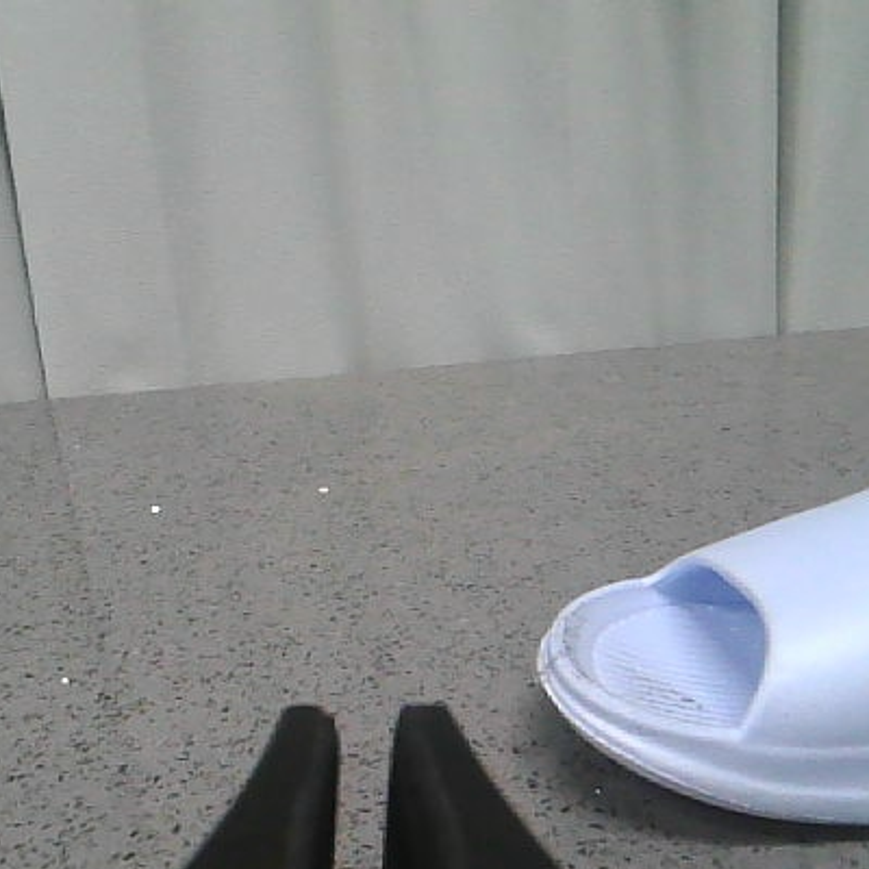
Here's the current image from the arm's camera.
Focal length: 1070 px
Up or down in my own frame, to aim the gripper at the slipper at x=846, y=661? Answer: Down.
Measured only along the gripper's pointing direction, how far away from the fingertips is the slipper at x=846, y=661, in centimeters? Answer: 10.8 centimeters.
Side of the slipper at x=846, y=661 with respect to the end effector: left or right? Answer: Right.
